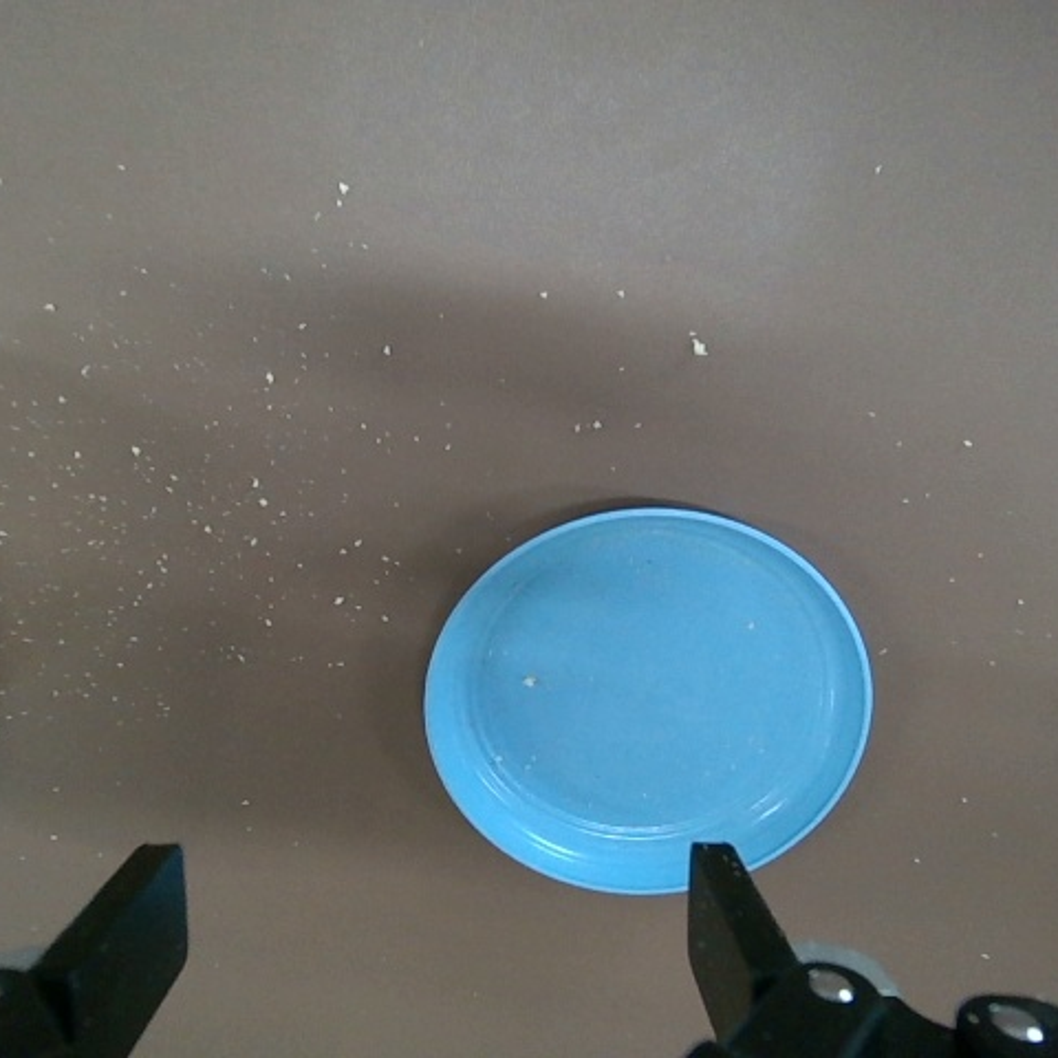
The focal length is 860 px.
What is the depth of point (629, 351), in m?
0.350
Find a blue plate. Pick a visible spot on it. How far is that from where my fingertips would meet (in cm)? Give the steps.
Where the fingertips would meet: pixel (441, 861), depth ≈ 16.4 cm
Blue plate: pixel (651, 688), depth ≈ 39.7 cm
Forward = object depth - fingertip depth = 39.7 - 16.4 = 23.3 cm
Right of the fingertips ≈ 8.3 cm
Down from the fingertips ≈ 0.8 cm
Distance = √(forward² + right² + down²) = √(23.3² + 8.3² + 0.8²) = 24.7 cm
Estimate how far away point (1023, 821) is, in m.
0.421
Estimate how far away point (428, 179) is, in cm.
33.1
